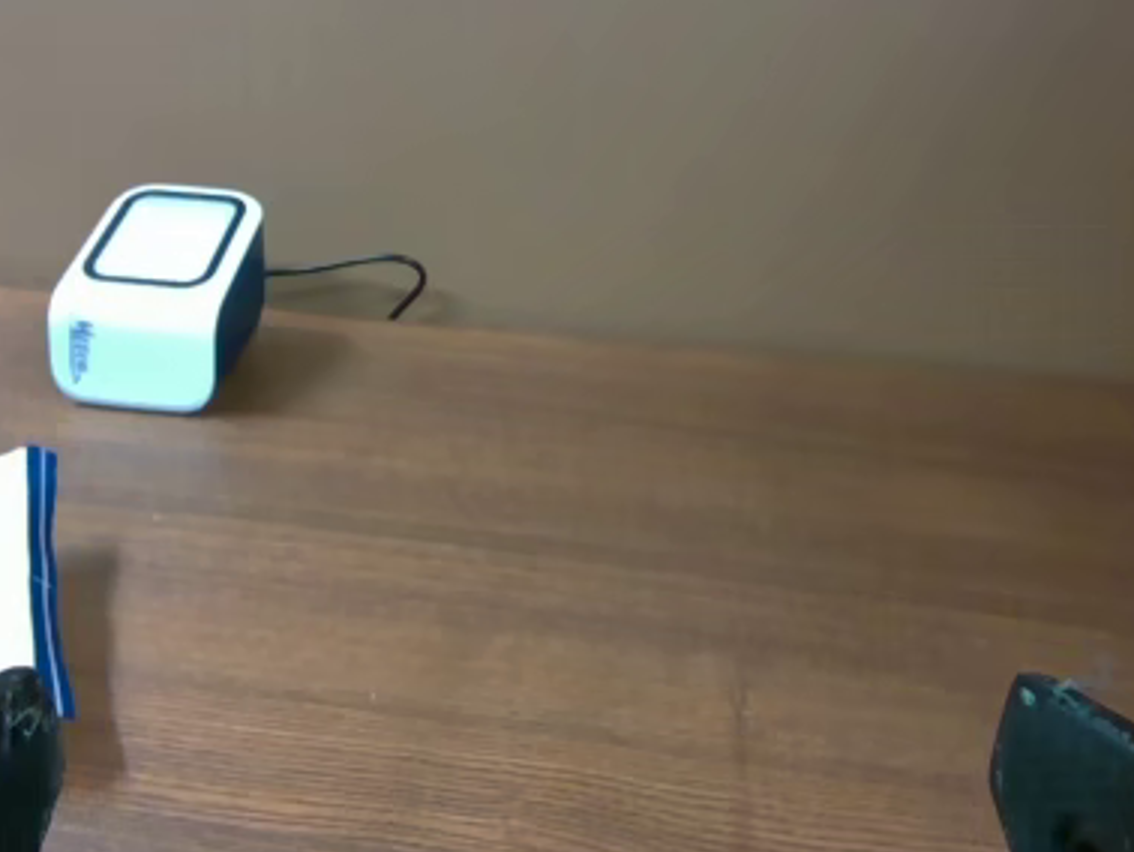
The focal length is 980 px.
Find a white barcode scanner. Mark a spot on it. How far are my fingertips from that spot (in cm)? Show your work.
Where the fingertips would meet: at (525, 717), depth ≈ 9.5 cm
White barcode scanner: at (160, 289), depth ≈ 50.0 cm
Forward = object depth − fingertip depth = 50.0 − 9.5 = 40.5 cm
Right of the fingertips ≈ -18.9 cm
Down from the fingertips ≈ -7.1 cm
Total distance = √(forward² + right² + down²) = √(40.5² + (-18.9)² + (-7.1)²) = 45.3 cm
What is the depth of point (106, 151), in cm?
61.8
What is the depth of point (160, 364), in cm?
49.7
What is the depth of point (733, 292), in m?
0.620
